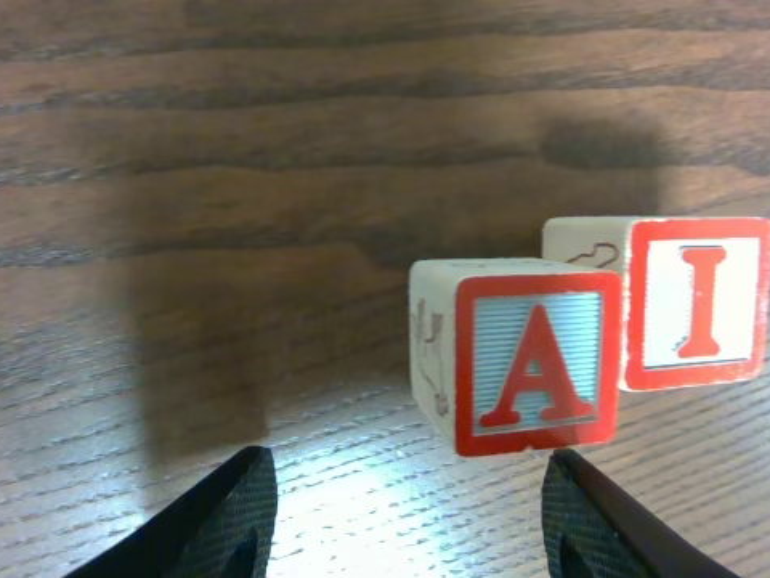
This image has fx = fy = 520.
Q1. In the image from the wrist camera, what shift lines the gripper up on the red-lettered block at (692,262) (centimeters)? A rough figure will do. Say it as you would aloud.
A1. Right five centimetres / up four centimetres.

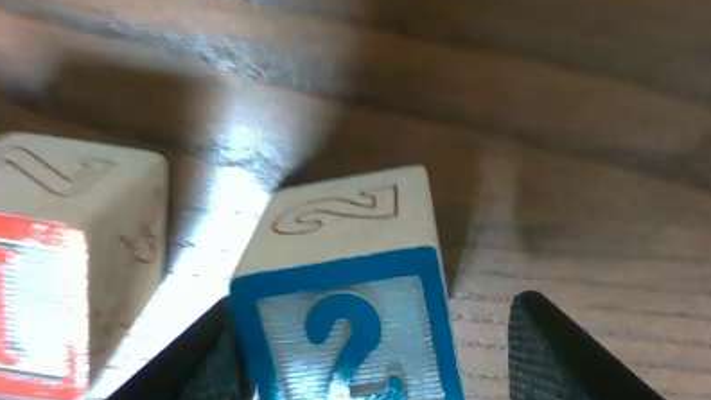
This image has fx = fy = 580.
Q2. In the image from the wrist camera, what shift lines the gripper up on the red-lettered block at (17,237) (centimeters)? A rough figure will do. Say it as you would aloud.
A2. Left five centimetres / up two centimetres.

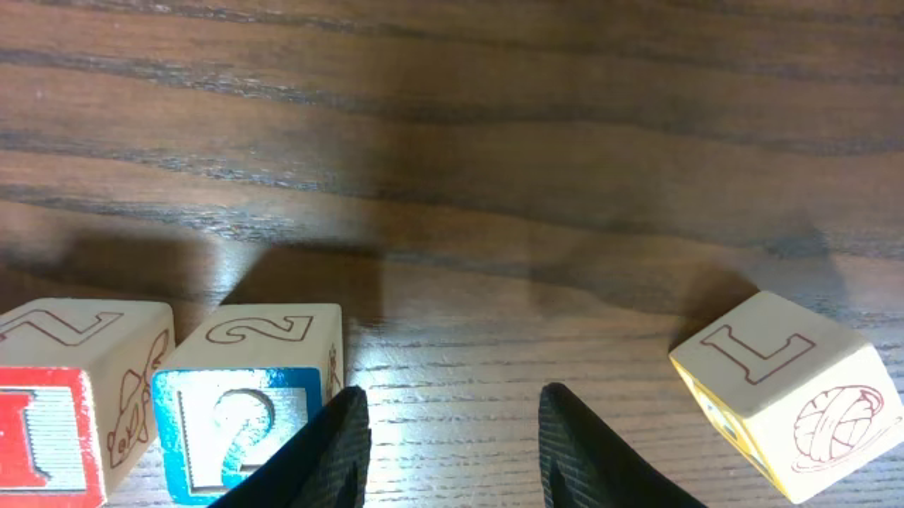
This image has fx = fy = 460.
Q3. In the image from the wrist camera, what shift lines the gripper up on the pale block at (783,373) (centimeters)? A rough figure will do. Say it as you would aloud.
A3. Right seven centimetres / up one centimetre.

